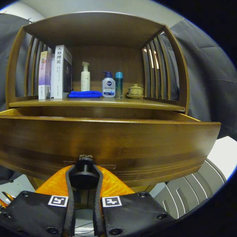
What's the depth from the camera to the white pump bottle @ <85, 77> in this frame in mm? 454 millimetres from the camera.
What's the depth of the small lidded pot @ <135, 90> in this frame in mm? 508 millimetres from the camera.
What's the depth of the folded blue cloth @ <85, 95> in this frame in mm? 417 millimetres from the camera.
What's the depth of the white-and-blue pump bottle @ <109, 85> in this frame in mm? 475 millimetres from the camera.
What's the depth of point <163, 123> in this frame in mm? 149 millimetres from the camera.
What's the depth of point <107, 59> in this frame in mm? 540 millimetres from the camera.
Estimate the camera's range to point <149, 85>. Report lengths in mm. About 562 millimetres from the camera.
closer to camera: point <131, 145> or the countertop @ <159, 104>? Looks like point <131, 145>.
